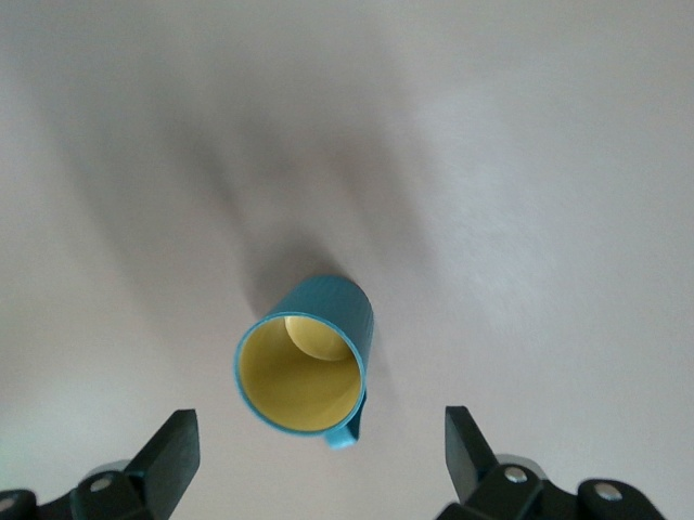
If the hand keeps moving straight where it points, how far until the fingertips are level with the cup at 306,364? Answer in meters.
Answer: About 0.159 m
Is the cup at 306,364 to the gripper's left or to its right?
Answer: Left
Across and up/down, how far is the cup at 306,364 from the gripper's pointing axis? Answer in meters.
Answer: 0.021 m left, then 0.039 m down
